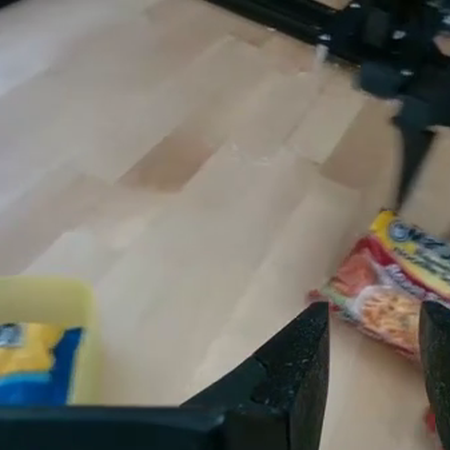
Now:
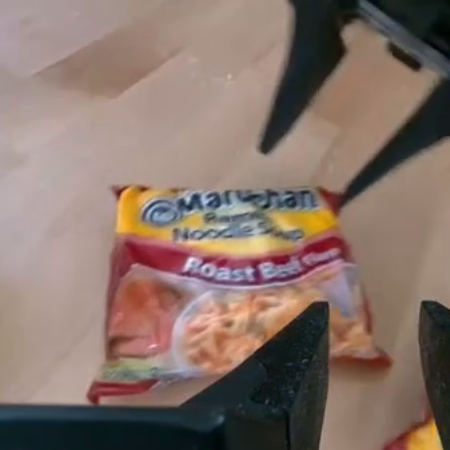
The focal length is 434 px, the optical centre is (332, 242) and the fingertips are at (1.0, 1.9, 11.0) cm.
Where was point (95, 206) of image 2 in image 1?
[183, 283]
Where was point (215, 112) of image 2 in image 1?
[258, 193]
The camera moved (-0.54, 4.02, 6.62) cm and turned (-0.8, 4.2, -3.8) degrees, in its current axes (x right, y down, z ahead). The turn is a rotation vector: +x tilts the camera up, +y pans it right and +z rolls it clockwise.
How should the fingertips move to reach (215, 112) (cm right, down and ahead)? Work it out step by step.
Same point in image 1: (258, 193)
Lens distortion: small
With the camera's turn undone = (258, 193) rotated by (0.8, -4.2, 3.8) degrees = (228, 180)
Disparity in y = 180 - 112 = 68 px
Pixels from centre = 180 - 242 = -62 px
Depth = (focal length * move down - pixels from centre * move ahead) / disparity = (434 * 4.02 - (-62) * 6.62) / 68 = (1744.68 - (-410.44)) / 68 = 2155.12 / 68 = 31.7 cm
Right of the camera = (x - centre x) * depth / focal length = (215 - 332) * 31.7 / 434 = -8.5 cm
Down from the camera = (y - centre y) * depth / focal length = (112 - 242) * 31.7 / 434 = -9.5 cm
From the fingertips = (right, down, depth) - fingertips = (-8.5, -9.5, 31.7) - (1.0, 1.9, 11.0) = (-9.5, -11.4, 20.7) cm
Between the fingers? no
